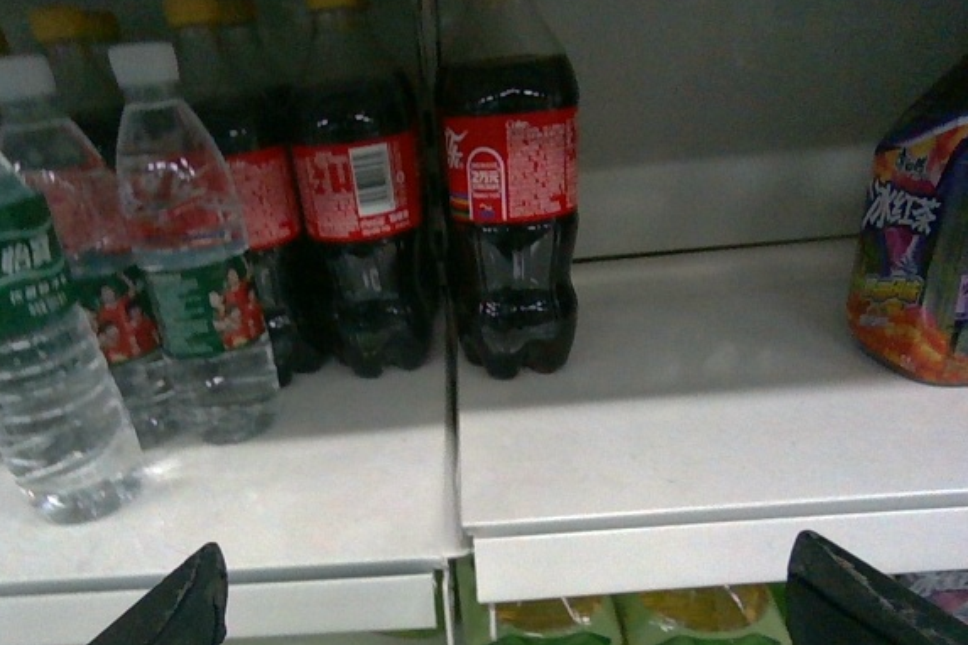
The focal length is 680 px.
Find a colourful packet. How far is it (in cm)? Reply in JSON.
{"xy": [914, 260], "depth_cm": 36.7}
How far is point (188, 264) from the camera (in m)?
0.362
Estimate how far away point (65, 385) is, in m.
0.333
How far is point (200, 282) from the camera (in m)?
0.369
